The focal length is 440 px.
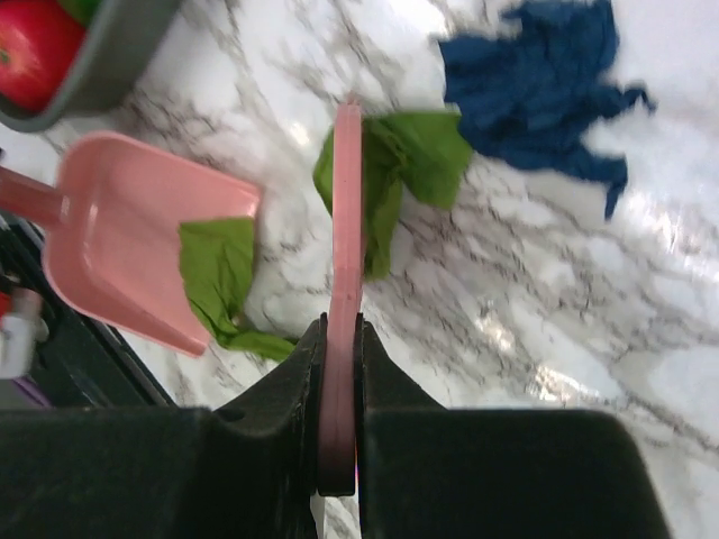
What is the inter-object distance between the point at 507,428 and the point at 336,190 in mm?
121

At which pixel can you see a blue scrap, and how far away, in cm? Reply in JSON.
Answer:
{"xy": [539, 84], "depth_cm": 20.9}

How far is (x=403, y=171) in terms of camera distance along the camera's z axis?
0.254 m

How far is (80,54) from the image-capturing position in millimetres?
265

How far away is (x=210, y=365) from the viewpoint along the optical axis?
1.212ft

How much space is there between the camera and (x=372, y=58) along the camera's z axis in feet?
0.839

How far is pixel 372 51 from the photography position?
10.03 inches

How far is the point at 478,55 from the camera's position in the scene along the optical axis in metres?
0.221

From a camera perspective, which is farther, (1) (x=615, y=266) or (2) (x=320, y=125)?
(2) (x=320, y=125)

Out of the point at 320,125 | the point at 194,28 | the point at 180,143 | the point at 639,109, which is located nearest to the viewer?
the point at 639,109

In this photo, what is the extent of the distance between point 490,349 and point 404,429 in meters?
0.240

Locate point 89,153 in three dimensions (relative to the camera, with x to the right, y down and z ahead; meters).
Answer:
(-0.181, -0.079, 0.289)

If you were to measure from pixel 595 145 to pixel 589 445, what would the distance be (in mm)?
219

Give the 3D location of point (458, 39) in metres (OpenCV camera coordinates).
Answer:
(0.050, -0.120, 0.227)

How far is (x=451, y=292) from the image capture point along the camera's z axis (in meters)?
0.268

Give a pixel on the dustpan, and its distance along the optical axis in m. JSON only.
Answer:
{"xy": [135, 236], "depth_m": 0.329}

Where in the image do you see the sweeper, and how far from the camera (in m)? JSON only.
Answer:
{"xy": [347, 213], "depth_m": 0.151}

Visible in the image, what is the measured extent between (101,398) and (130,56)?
0.330m

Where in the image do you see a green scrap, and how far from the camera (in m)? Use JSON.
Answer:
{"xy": [218, 281], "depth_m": 0.315}

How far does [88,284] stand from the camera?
1.103 feet

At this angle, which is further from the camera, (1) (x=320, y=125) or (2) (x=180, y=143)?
(2) (x=180, y=143)
